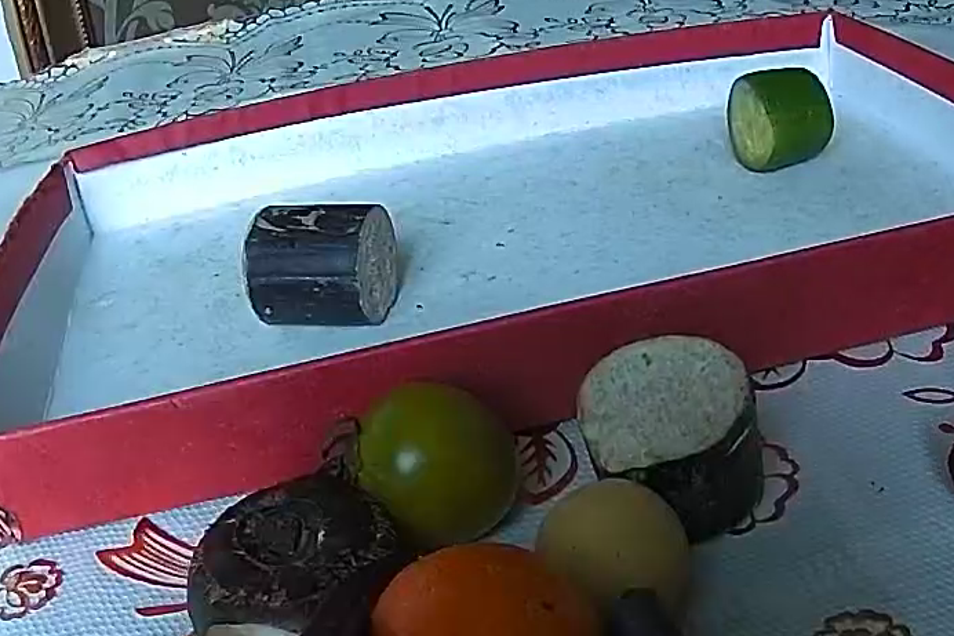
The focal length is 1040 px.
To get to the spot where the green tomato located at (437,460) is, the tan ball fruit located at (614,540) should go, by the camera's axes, 31 millimeters to the left, 12 millimeters up and 19 millimeters forward.
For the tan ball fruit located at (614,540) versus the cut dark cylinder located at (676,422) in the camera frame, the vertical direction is down.
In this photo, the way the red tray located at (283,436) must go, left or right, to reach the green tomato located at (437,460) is right.
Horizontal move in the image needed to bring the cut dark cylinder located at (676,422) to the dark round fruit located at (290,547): left.
